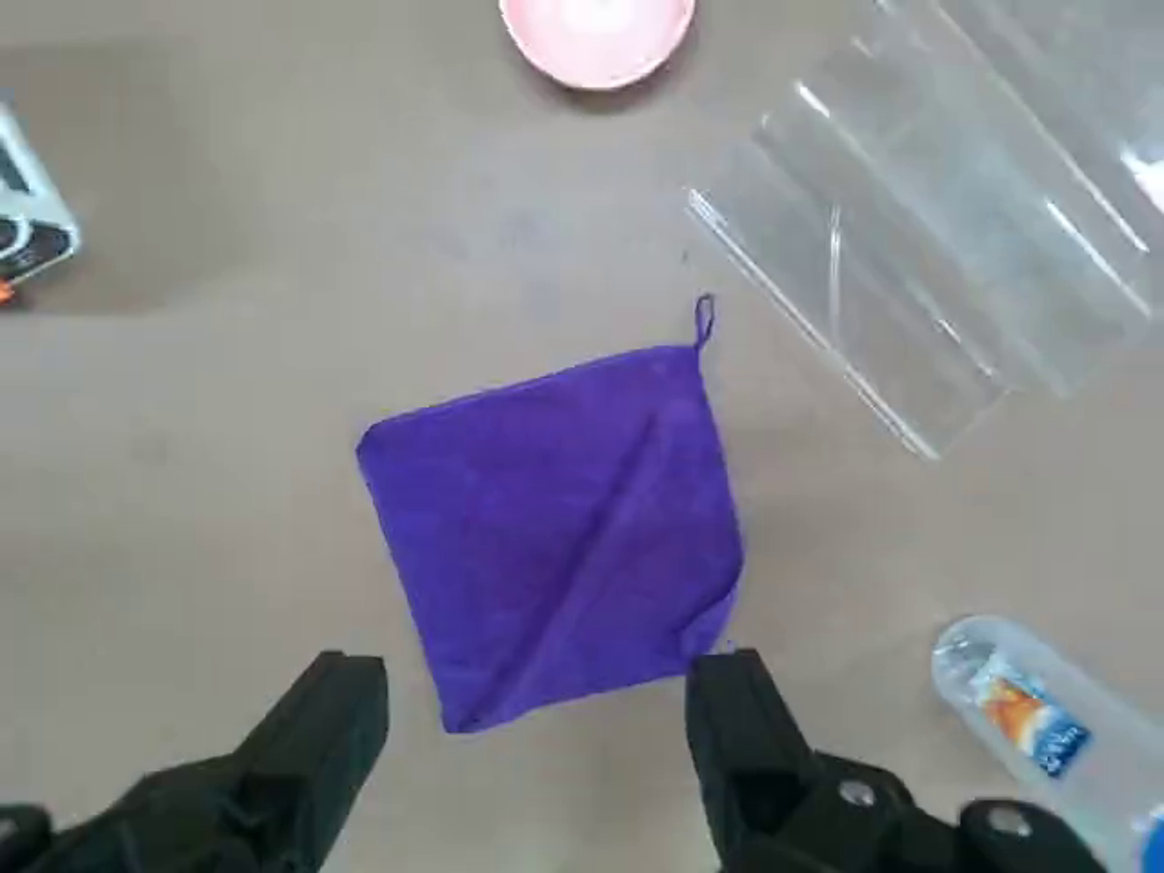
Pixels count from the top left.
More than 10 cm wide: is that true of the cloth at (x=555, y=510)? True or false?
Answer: true
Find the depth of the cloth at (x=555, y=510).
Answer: 59 cm
